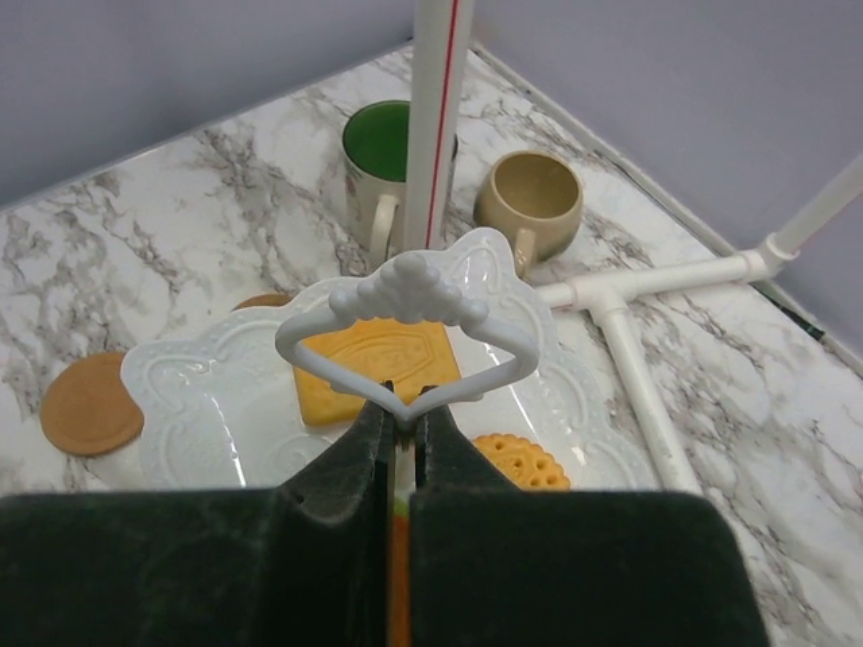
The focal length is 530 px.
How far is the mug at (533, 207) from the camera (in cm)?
48.7
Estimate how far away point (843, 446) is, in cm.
47.7
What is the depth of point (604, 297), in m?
0.495
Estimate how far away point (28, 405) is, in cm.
43.2
